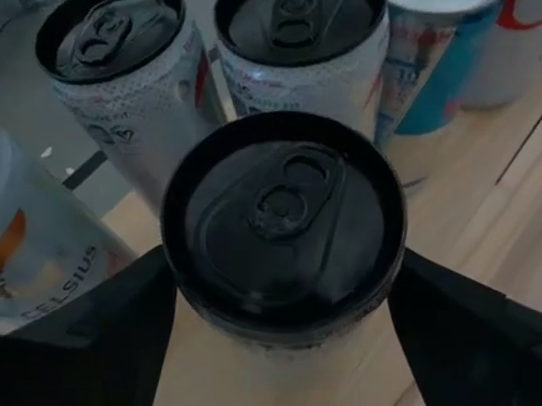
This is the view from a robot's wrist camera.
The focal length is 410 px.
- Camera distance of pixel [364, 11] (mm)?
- 124mm.
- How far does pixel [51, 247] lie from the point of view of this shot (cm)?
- 13.6cm.
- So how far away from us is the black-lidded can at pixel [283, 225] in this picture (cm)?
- 8.4cm.
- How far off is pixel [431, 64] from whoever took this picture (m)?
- 0.164m.
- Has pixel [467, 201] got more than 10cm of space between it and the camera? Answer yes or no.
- Yes.
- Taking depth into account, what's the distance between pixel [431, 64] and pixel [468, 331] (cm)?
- 12.3cm.
